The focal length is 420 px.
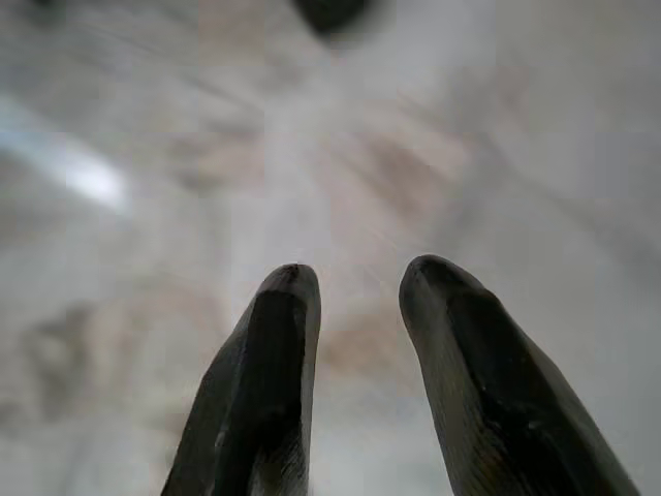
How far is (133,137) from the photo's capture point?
2.914 feet

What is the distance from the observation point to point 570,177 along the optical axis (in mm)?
818

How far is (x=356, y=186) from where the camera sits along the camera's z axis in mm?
926

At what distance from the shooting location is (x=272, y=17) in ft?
3.403

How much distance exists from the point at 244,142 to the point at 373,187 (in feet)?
1.000

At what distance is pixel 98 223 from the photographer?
845mm

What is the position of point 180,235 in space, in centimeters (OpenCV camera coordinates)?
(-31.1, -2.8, 84.3)

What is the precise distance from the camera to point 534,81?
873mm

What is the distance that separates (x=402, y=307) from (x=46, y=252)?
0.961 metres

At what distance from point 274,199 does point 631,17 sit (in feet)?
2.719

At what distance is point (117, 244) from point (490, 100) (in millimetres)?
827

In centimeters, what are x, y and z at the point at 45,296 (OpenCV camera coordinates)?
(-57.8, 9.4, 83.2)

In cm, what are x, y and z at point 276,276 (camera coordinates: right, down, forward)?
(-1.2, 0.6, 8.7)

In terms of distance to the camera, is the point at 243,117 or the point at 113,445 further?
the point at 243,117

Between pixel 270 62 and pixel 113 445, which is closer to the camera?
pixel 113 445

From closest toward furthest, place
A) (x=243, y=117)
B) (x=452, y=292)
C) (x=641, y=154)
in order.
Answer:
(x=452, y=292)
(x=641, y=154)
(x=243, y=117)

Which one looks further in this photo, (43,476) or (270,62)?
(270,62)

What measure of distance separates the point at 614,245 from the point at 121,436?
3.357ft

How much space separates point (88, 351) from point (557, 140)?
101.4 cm

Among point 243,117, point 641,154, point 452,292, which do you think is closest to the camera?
point 452,292

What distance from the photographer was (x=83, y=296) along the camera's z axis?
2.699ft

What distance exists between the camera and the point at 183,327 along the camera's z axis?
846 mm

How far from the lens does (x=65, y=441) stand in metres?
0.810
